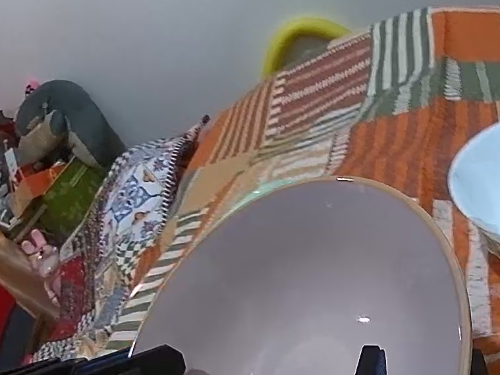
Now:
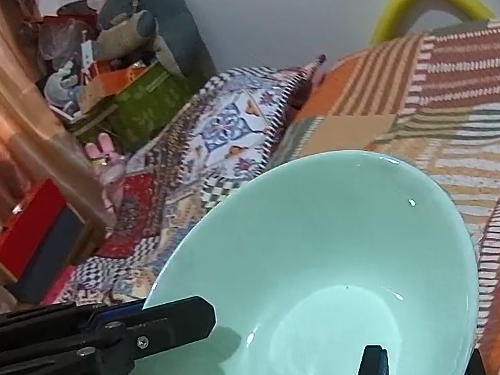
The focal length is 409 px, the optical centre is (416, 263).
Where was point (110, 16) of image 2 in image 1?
[25, 121]
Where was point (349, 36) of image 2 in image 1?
[240, 94]
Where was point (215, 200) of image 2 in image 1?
[128, 261]
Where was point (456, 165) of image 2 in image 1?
[287, 170]
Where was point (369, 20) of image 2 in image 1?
[254, 74]
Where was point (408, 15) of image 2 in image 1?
[287, 59]
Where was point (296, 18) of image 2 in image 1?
[189, 88]
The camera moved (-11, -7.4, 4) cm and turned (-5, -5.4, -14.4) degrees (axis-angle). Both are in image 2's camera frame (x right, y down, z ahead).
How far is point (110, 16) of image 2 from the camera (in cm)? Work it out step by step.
Match in image 1: (25, 121)
Lens distortion: too large to triangulate
Estimated depth ≈ 107.0 cm
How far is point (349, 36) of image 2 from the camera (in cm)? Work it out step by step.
Match in image 1: (240, 94)
Lens distortion: too large to triangulate
Estimated depth ≈ 131.5 cm
